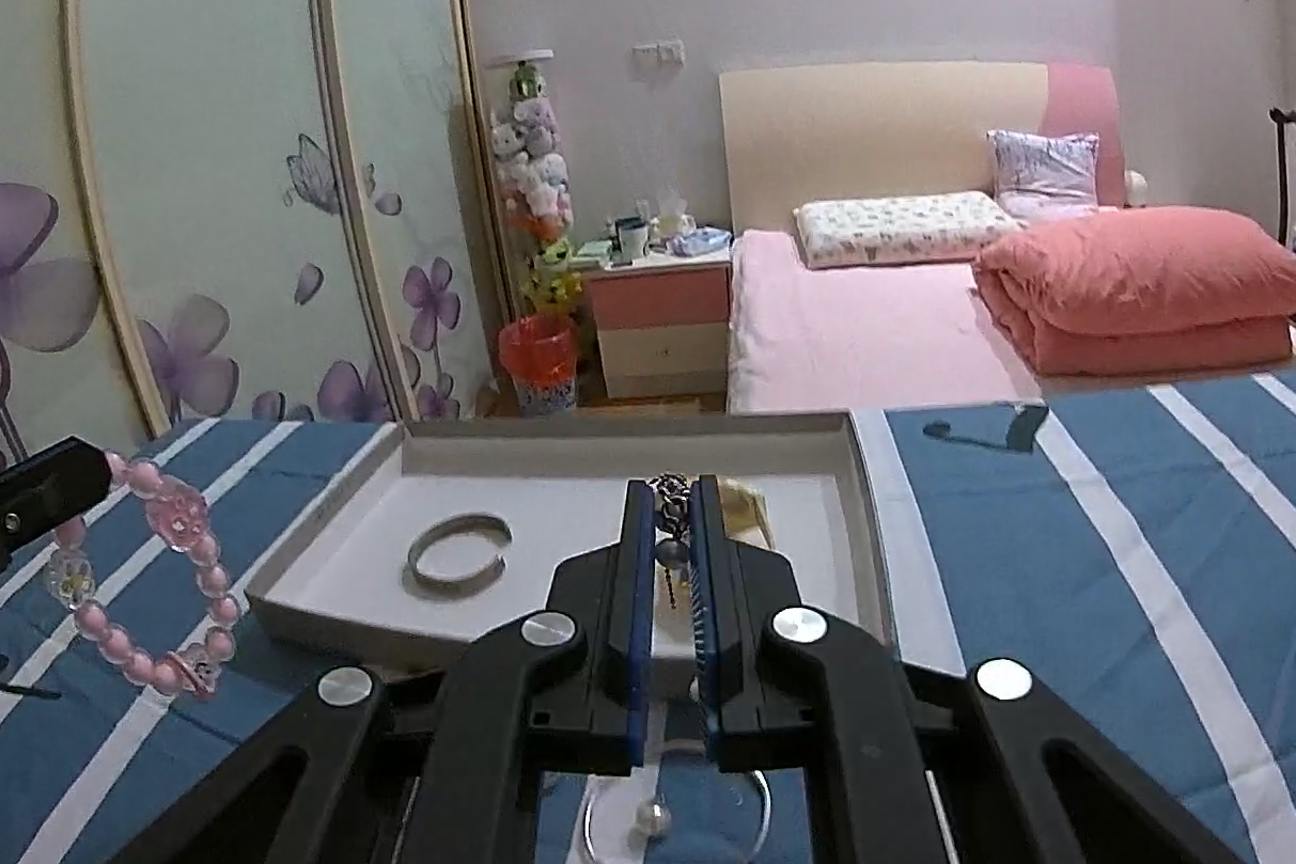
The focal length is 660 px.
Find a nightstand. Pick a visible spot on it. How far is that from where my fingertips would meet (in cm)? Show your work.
Where the fingertips would meet: pixel (678, 515), depth ≈ 12.9 cm
Nightstand: pixel (664, 308), depth ≈ 208.1 cm
Ahead = object depth - fingertip depth = 208.1 - 12.9 = 195.2 cm
Right of the fingertips ≈ -3.0 cm
Down from the fingertips ≈ -11.7 cm
Straight-line distance = √(ahead² + right² + down²) = √(195.2² + (-3.0)² + (-11.7)²) = 195.6 cm
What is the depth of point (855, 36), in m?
2.05
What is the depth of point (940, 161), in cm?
207.4
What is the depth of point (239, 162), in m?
1.13
